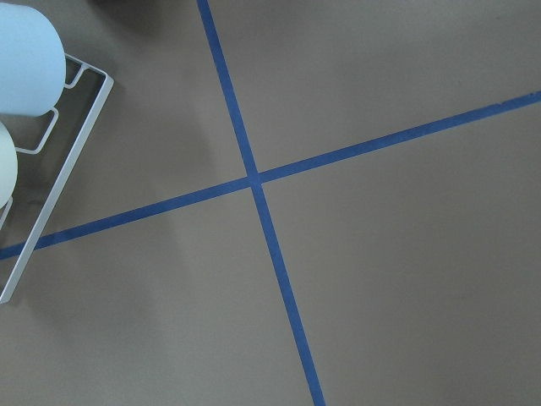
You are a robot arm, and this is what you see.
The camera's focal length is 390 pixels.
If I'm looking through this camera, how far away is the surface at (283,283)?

13.9 inches

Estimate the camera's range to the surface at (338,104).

14.1 inches

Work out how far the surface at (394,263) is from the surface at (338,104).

6.0 inches

